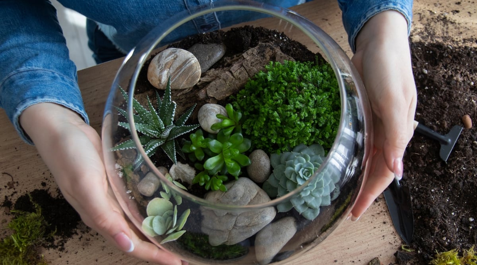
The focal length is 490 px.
How far is the moss clump at 290,106 away from the large gray rock at 236,221? A rough figure will do.
=> Around 112 mm.
In this image, is the moss clump at 290,106 over 210 mm away from the camera? (yes/no)
=> yes
For the log: distance between the spot at pixel 470,170 and the green leafy succulent at 156,126? A rough figure will do.
=> Just about 341 mm.
